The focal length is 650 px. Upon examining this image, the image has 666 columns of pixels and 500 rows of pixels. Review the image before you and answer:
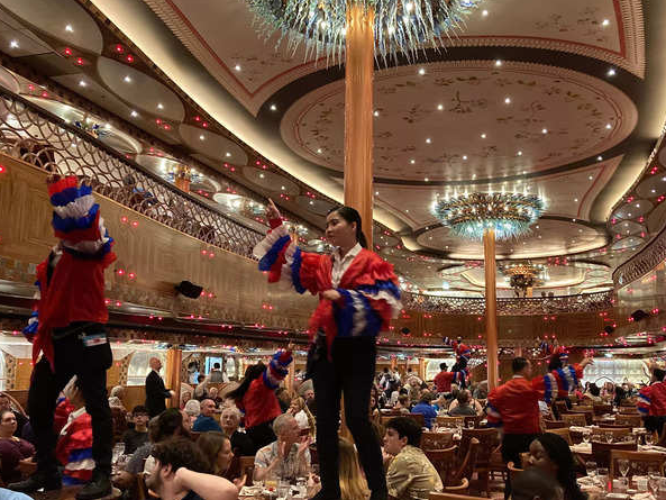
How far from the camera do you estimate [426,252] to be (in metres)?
22.9

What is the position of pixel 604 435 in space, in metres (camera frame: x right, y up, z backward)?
(3.25, -2.21, -7.74)

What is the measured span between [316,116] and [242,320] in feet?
16.8

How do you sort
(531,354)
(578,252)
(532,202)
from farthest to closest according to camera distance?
(531,354), (578,252), (532,202)

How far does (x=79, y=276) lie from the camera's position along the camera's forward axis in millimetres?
3572

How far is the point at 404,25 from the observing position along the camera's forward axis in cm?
692

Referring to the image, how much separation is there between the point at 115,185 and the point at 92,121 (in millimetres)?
2186

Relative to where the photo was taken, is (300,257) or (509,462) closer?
(300,257)

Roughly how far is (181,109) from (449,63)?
449 cm

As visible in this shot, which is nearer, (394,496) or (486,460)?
(394,496)

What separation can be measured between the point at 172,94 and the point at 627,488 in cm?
829

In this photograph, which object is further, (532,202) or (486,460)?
(532,202)

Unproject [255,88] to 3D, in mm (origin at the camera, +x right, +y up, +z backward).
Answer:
(-1234, 2578, -10354)

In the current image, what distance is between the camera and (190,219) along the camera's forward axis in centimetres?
1265

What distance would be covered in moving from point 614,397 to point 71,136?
61.7 ft

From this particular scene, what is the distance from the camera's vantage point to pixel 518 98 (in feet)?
34.9

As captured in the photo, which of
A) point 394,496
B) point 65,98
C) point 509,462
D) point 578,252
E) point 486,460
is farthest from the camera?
point 578,252

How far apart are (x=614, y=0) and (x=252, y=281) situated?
954cm

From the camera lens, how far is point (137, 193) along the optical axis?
10.8m

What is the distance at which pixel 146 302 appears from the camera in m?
10.5

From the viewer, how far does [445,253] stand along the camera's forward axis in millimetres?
23311

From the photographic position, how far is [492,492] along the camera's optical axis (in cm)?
960

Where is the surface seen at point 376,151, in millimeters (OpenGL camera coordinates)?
(891, 2009, -13183)
